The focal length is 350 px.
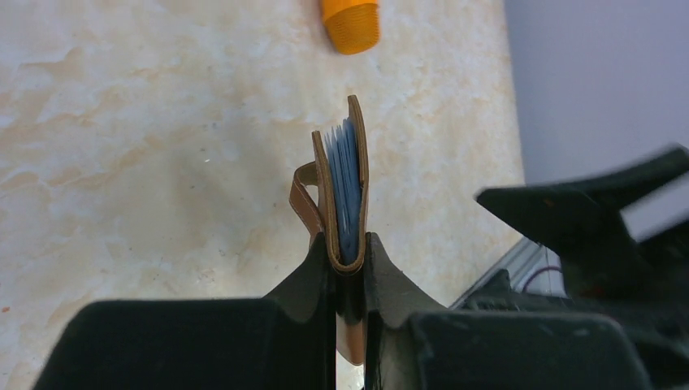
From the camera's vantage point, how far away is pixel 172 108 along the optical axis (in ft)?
0.73

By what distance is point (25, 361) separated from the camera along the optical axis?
0.564 ft

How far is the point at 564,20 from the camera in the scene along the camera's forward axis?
0.59 metres

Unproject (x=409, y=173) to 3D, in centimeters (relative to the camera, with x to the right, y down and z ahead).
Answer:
(6.7, -2.5, 40.0)

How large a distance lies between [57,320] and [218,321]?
211 mm

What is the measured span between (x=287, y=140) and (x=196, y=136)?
73 mm

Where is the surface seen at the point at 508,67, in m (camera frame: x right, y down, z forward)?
(0.276, -0.224, 0.610)

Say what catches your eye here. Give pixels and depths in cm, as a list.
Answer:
- holder (360, 154): 13.4 cm

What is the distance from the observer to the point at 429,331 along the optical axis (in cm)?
3.9

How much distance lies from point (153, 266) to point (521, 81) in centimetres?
66.0

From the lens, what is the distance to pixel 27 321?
173mm

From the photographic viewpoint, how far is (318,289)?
0.282ft

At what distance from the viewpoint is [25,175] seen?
173 mm

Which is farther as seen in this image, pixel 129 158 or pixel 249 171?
pixel 249 171

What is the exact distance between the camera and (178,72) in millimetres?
225

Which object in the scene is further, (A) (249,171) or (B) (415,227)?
(B) (415,227)

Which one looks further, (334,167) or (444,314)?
(334,167)

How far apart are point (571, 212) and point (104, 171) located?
0.29 m
